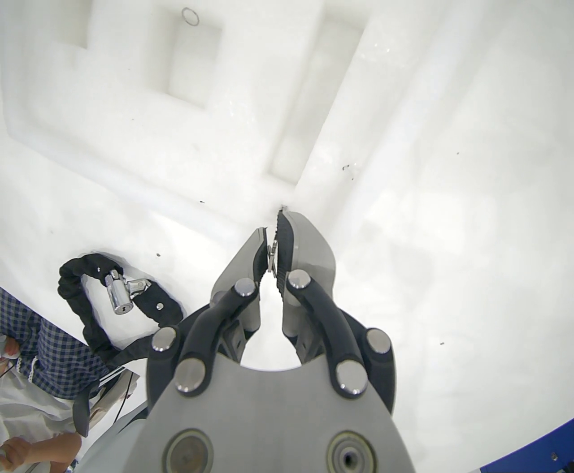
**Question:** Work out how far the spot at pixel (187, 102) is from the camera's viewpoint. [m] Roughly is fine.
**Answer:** Roughly 0.14 meters.

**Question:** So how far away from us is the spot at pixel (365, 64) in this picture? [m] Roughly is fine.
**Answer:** Roughly 0.11 meters.

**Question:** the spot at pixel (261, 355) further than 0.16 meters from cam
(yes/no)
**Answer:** Yes.

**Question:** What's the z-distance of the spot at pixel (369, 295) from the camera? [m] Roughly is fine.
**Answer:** Roughly 0.20 meters.

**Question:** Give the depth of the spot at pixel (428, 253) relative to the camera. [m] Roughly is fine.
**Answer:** Roughly 0.17 meters.

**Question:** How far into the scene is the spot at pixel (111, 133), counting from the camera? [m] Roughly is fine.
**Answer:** Roughly 0.16 meters.

